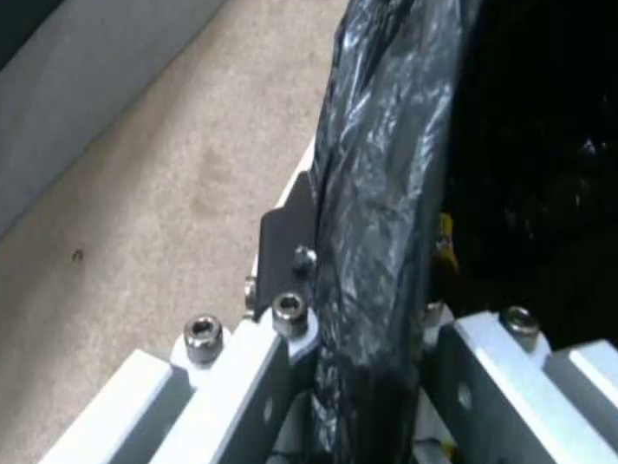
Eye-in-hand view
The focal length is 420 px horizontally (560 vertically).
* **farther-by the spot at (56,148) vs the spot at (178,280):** 3.3 inches.
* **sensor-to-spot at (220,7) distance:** 28.5 inches.
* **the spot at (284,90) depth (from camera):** 23.9 inches.
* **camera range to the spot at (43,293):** 20.1 inches.
